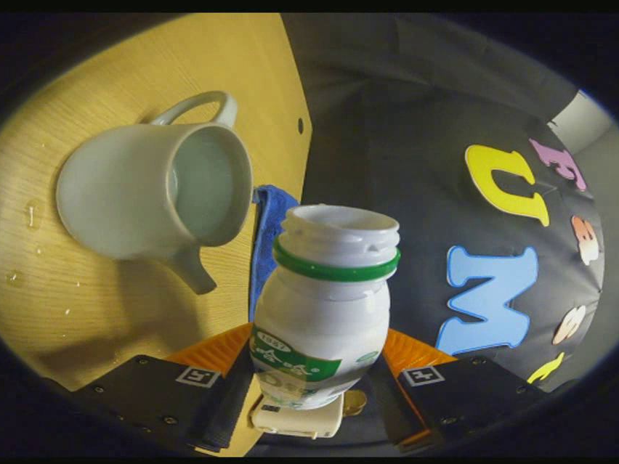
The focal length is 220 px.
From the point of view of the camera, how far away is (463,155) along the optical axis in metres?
0.49

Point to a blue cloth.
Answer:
[266, 227]

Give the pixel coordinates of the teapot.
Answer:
(150,191)

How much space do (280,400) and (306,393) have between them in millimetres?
33

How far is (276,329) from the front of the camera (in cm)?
7.7

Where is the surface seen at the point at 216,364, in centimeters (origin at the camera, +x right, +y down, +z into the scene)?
(-4.2, 6.8, 7.5)

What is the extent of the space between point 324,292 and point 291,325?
0.064 ft

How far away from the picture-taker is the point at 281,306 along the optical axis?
3.07 inches

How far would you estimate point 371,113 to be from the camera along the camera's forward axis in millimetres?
495

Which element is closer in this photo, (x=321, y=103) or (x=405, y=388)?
(x=405, y=388)

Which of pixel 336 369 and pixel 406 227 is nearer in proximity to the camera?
pixel 336 369

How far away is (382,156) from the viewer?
52.9cm

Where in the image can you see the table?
[47,300]

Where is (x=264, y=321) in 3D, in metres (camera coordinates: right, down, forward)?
(-0.018, 0.041, 0.081)

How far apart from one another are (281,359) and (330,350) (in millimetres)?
23

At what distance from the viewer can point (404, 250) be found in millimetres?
463

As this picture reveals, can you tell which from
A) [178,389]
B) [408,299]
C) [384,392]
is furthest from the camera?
[408,299]

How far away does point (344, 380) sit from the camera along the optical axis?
0.283 feet

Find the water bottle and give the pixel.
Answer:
(325,308)

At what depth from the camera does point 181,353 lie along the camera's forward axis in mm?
78

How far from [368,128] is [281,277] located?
580 millimetres
